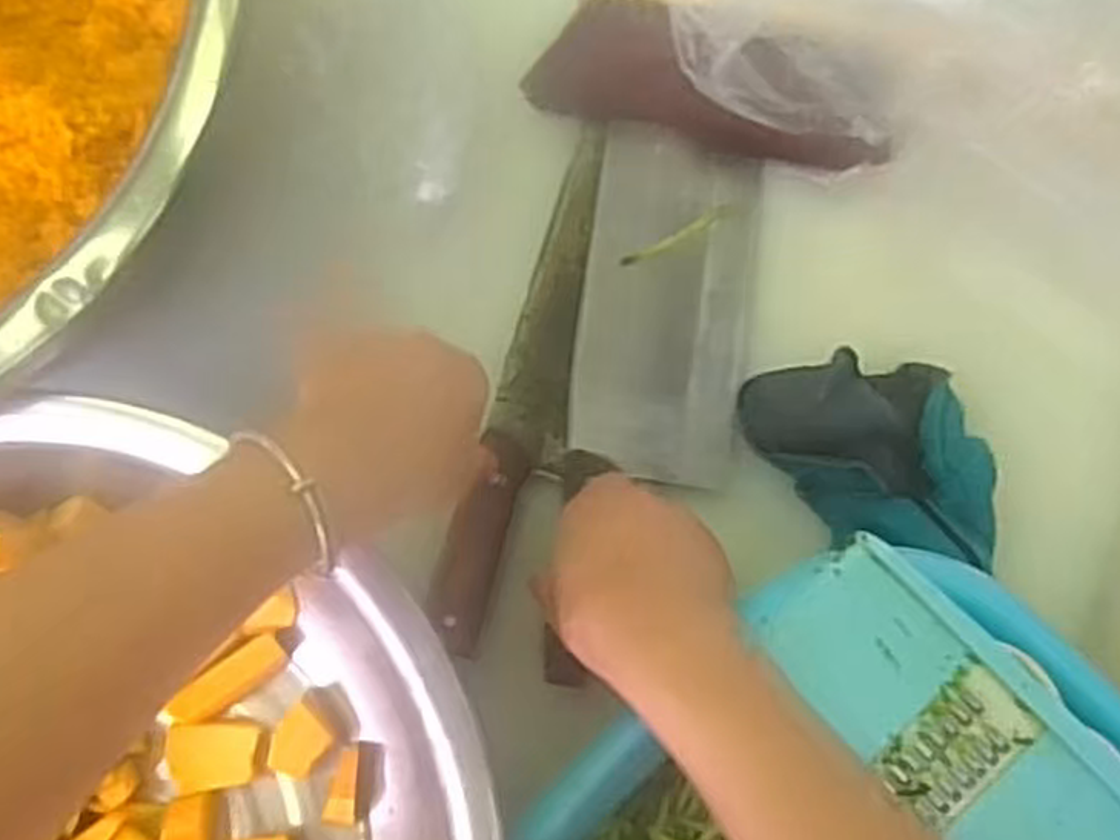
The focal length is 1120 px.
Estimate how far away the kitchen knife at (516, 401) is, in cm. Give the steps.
Edge pixels: (600, 140), (439, 638)
Actual size across the view ≈ 28.8 cm
Size in pixels = √((600 - 439)² + (638 - 140)²) = 523 px
Depth = focal length × actual size / size in pixels = 1120 × 28.8 / 523 = 61.7 cm
